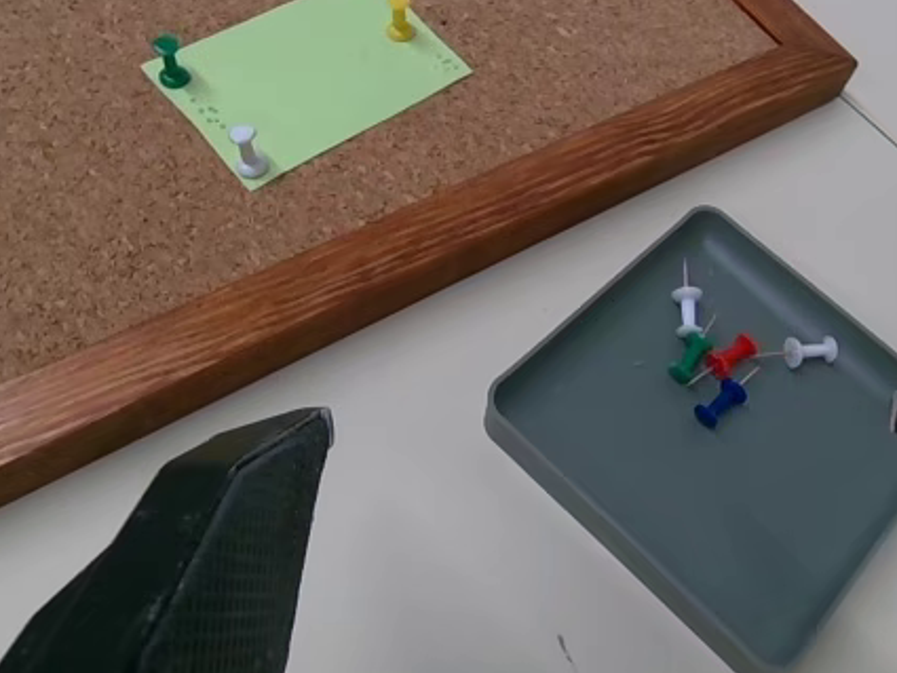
is the light-green rectangular paper note @ 304,72 thinner than 4 cm across
Answer yes or no.
=> no
Could you estimate how far the flat grey squarish tray @ 800,543 is from the camera?
=> 19.6 cm
Work out how far the light-green rectangular paper note @ 304,72 is from the flat grey squarish tray @ 800,543.
=> 17.9 cm
Quick one: depth of the light-green rectangular paper note @ 304,72?
=> 22.8 cm
